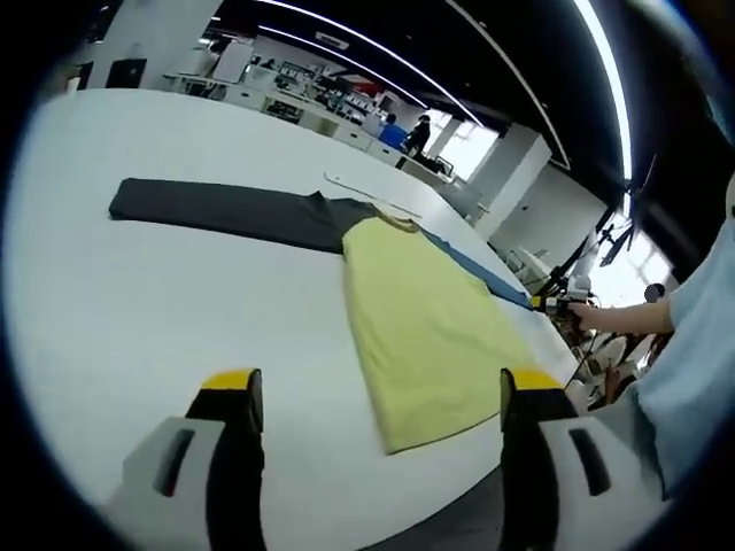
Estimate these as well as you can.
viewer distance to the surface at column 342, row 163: 68.7 cm
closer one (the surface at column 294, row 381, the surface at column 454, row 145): The surface at column 294, row 381
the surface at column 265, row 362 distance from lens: 15.2 cm
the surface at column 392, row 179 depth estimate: 87.5 cm
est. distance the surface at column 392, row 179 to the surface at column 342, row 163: 24.8 cm
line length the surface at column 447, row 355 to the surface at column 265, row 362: 20.0 cm
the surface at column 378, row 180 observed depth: 73.5 cm
